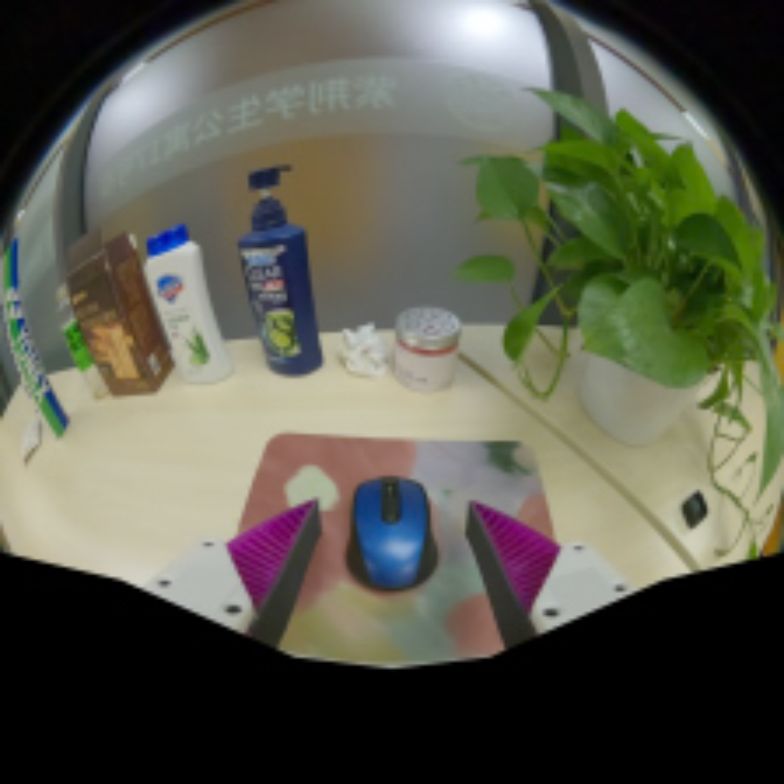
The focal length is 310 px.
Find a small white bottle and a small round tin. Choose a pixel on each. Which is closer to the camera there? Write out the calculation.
Small white bottle: pixel (176, 264), depth ≈ 24.1 cm
Small round tin: pixel (425, 348), depth ≈ 30.2 cm
Depths: 24.1 < 30.2
Closer to the camera: small white bottle
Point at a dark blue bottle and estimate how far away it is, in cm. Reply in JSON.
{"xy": [274, 271], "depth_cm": 26.6}
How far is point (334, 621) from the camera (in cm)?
16.0
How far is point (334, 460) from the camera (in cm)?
26.5
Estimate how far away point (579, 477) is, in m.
0.247
